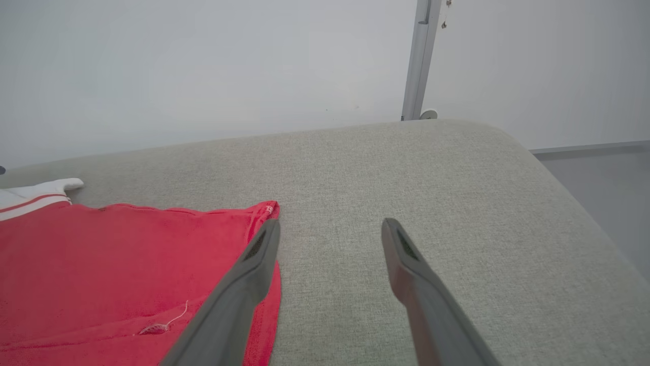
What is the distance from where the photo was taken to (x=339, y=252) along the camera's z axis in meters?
0.24

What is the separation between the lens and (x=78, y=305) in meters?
0.21

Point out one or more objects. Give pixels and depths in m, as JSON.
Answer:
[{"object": "vertical metal post", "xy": [419, 61], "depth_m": 0.571}]

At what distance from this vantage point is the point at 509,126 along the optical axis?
0.73m

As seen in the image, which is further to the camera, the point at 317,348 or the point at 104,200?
the point at 104,200

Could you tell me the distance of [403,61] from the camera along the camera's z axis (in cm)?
51.0

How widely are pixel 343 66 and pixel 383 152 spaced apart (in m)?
0.25

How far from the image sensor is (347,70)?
0.51 metres

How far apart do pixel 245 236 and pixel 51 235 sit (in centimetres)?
23.9

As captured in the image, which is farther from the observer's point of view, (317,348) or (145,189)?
(145,189)

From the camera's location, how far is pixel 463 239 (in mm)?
244

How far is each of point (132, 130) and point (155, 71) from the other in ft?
0.50

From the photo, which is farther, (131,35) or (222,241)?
(131,35)

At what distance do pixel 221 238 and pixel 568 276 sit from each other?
32.1 centimetres

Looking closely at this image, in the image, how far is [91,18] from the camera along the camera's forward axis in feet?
1.31

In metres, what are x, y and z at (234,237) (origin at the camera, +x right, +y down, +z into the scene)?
(-0.090, 0.056, 0.248)

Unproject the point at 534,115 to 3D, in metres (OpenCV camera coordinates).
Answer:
(0.602, -0.188, 0.713)

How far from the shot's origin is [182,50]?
45.2 cm
